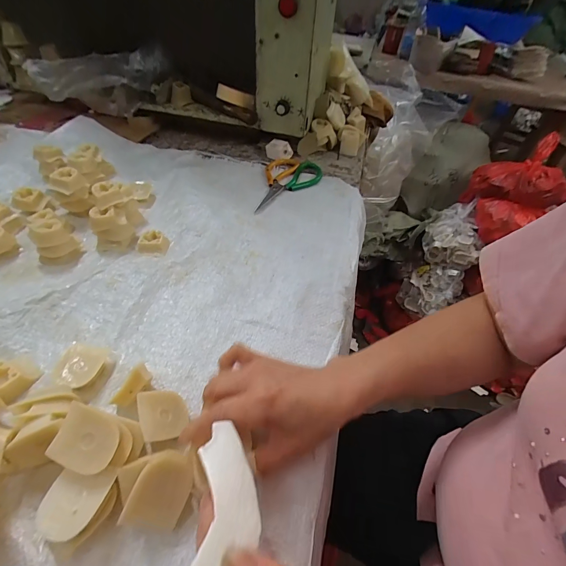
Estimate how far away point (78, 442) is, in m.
0.234
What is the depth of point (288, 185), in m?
0.574
